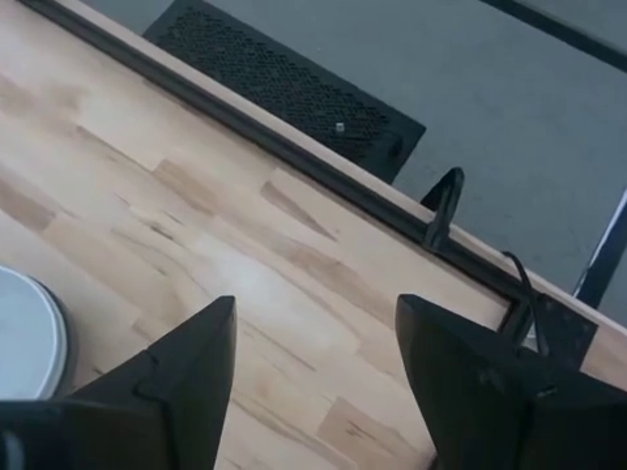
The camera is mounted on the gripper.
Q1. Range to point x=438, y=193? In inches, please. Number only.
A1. 20.8

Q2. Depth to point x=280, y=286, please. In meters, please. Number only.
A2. 0.455

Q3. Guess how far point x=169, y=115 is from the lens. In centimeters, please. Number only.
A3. 50.0

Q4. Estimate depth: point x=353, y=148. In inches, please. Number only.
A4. 31.7

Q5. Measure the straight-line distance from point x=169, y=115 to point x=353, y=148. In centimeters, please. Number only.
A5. 39.4

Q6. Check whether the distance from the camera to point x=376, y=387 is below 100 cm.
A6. Yep

